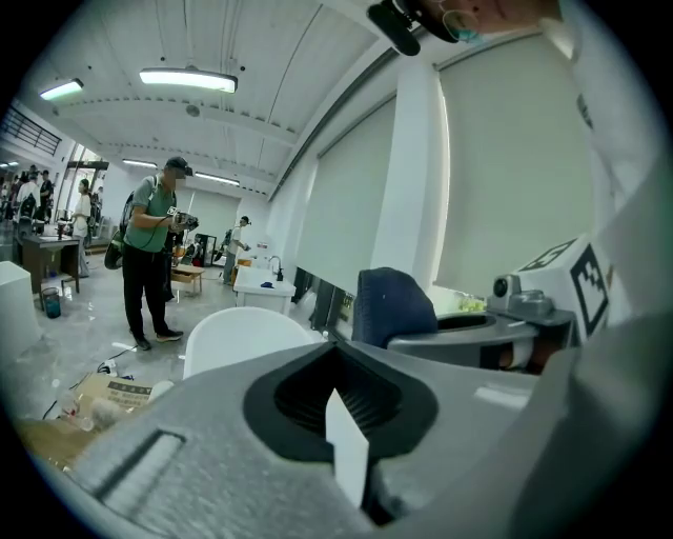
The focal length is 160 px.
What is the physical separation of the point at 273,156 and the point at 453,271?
352.7 centimetres

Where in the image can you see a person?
(153, 246)

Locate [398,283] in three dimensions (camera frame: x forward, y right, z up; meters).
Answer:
(0.122, 0.050, -0.013)

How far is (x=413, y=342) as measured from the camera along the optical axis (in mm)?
89

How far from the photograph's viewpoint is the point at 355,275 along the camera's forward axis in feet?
3.338

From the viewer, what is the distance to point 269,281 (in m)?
1.521

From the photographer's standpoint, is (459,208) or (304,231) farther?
(304,231)

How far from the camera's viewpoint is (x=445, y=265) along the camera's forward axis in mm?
542

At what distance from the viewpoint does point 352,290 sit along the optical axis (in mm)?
1024

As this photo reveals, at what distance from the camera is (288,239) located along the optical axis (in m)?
2.063

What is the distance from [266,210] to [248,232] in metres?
0.739

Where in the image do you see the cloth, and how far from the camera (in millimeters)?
(392,305), 113 millimeters

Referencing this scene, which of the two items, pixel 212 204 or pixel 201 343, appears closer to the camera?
pixel 201 343

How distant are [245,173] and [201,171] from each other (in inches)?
45.26

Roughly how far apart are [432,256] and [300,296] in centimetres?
180.0

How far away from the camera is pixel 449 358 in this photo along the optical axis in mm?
74

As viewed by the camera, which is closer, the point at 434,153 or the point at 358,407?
the point at 358,407

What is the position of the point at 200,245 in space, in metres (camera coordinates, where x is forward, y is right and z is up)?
(3.256, -3.409, 0.561)

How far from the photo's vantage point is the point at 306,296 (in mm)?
1905
